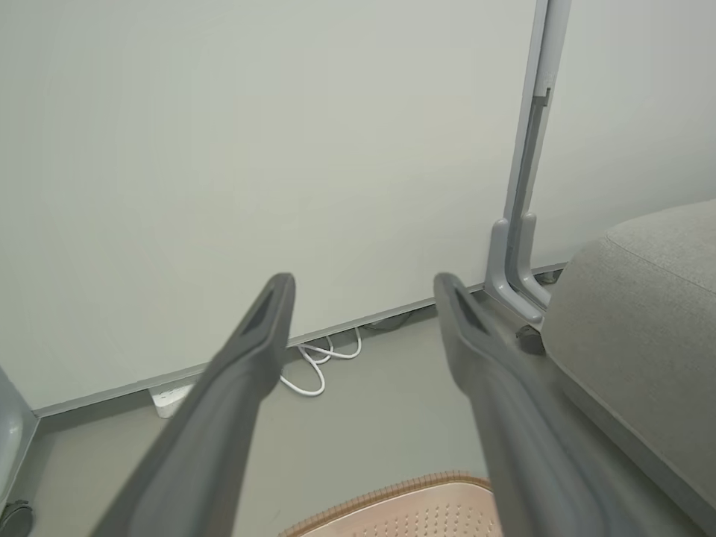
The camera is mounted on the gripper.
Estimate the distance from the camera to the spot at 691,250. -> 430mm
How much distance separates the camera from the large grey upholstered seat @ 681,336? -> 397mm
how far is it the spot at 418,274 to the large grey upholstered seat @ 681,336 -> 466mm
